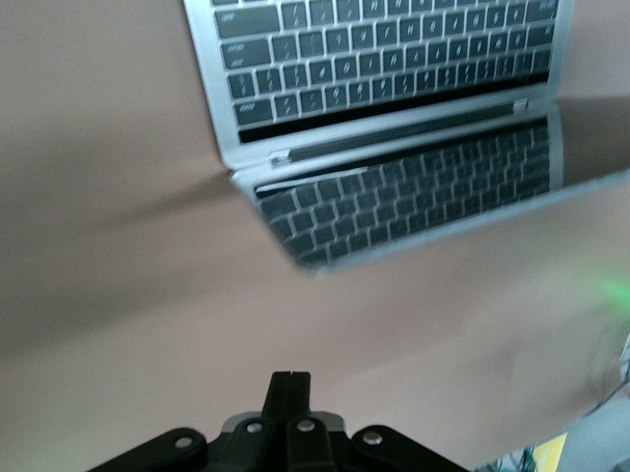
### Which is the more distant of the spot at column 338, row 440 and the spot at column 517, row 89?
the spot at column 517, row 89

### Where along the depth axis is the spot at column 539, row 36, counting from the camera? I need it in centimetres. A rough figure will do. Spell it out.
thirty-three centimetres

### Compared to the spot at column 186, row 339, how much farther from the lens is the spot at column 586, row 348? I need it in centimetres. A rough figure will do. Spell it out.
twenty-four centimetres

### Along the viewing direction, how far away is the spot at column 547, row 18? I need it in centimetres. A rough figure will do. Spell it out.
thirty-three centimetres

